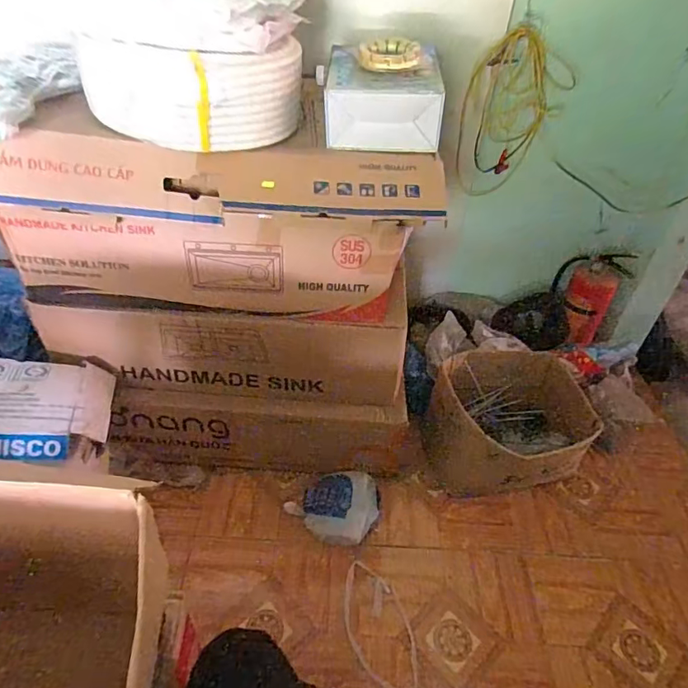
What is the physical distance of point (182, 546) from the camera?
3.660ft

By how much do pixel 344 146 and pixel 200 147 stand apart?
272 millimetres

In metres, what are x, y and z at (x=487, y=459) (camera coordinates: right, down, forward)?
(0.360, 0.288, 1.231)

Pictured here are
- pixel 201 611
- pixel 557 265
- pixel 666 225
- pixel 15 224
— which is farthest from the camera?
pixel 557 265

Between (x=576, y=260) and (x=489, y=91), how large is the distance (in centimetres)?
62.3

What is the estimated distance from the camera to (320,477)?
1.27 meters

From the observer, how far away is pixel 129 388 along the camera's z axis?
1.20 metres

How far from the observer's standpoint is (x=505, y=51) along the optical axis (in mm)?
1199

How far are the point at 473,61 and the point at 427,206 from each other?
574 millimetres

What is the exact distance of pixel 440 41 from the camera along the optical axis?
1228 millimetres

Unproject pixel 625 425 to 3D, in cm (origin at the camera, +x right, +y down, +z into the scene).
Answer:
(85.2, 24.6, 148.7)

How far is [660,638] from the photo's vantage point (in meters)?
1.06

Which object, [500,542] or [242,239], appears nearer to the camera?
[242,239]

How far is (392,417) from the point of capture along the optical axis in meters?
1.24

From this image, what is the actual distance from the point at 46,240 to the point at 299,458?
0.75 metres

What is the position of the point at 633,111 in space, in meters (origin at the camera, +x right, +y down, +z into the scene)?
(0.826, -0.663, 1.404)

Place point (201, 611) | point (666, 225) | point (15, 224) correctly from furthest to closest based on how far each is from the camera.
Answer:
point (666, 225)
point (201, 611)
point (15, 224)

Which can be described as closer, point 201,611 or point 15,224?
point 15,224

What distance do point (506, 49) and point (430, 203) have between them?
0.58m

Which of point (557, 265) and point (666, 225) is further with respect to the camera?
point (557, 265)

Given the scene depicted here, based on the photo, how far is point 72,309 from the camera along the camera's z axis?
111.1 cm

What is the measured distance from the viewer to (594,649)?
1043 mm

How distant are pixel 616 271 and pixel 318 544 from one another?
120.2cm
